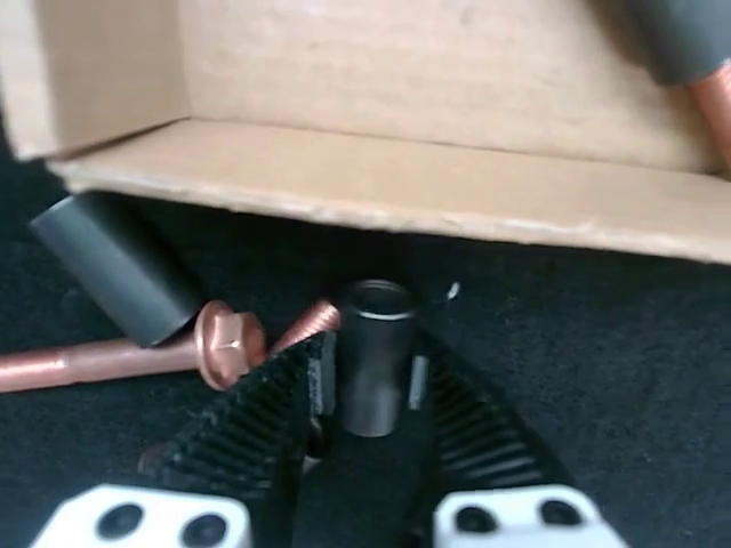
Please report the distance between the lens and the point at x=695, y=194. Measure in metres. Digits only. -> 0.098
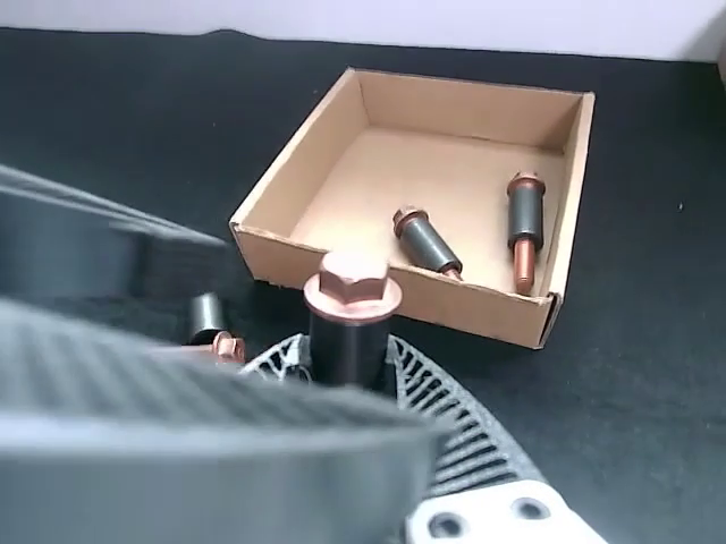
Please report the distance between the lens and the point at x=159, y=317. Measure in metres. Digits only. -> 0.271
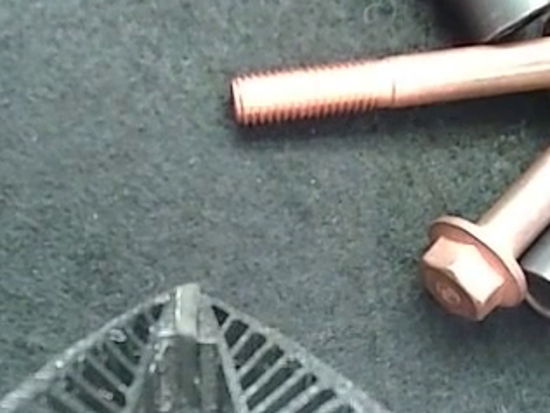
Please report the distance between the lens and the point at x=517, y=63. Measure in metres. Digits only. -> 0.152
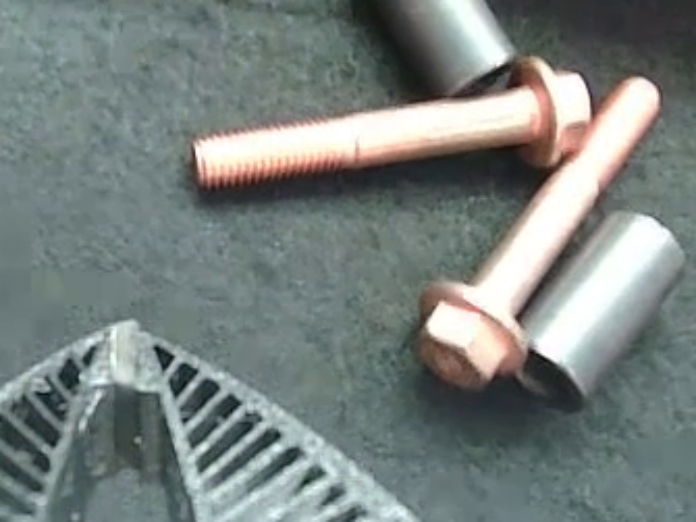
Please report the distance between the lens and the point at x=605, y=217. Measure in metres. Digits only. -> 0.185
